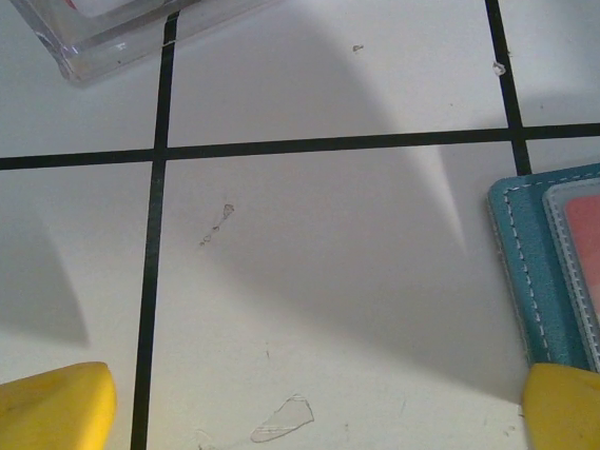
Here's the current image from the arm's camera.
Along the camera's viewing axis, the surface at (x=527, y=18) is 12.2 cm out.
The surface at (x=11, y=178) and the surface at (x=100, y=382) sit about 7.0 cm from each other.
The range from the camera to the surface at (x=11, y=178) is 12.2 cm.
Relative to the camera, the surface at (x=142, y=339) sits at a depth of 10.5 cm.
